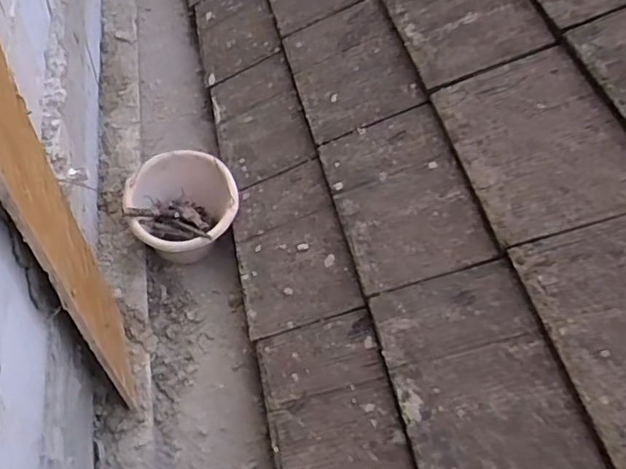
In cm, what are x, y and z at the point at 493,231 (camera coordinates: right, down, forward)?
(30.5, -1.1, 116.0)

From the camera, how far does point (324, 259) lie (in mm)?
1296

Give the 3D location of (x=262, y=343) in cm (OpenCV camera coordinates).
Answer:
(-12.2, 23.1, 126.8)

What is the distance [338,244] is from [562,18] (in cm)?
62.2

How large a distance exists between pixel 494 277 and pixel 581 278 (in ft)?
0.416

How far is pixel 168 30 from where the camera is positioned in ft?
6.672

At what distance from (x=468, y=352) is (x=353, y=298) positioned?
9.55 inches

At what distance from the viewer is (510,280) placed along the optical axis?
1.120 metres

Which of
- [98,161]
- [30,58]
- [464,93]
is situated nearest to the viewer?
[30,58]

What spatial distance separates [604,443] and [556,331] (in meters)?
0.169

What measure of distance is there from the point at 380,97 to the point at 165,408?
0.880 meters

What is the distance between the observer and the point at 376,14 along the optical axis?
4.956 ft

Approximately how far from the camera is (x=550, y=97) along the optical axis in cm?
122.6

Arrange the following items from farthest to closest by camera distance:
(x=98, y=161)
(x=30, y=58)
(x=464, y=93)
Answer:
(x=98, y=161)
(x=464, y=93)
(x=30, y=58)

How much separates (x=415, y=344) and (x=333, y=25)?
0.871 metres

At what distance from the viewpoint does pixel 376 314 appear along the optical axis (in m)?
1.165

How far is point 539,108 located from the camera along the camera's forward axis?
3.976 feet

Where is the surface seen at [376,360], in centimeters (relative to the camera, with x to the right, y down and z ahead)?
(10.2, 23.4, 116.6)

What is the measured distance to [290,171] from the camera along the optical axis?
1.426 m

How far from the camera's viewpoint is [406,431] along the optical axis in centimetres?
107.0

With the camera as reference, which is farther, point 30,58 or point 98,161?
point 98,161

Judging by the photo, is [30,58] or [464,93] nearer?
[30,58]
